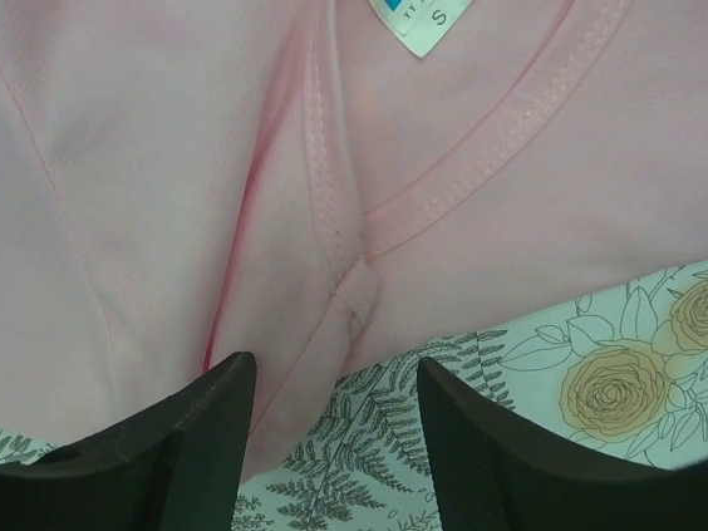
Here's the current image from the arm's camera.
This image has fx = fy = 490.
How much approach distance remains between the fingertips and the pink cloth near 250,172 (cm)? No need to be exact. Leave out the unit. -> 5
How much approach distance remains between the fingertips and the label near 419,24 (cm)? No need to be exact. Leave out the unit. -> 7
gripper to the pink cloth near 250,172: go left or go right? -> left
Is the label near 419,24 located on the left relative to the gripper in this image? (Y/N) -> N.
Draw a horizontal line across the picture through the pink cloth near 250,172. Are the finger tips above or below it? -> Below.
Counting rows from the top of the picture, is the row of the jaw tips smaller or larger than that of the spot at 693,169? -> Larger.
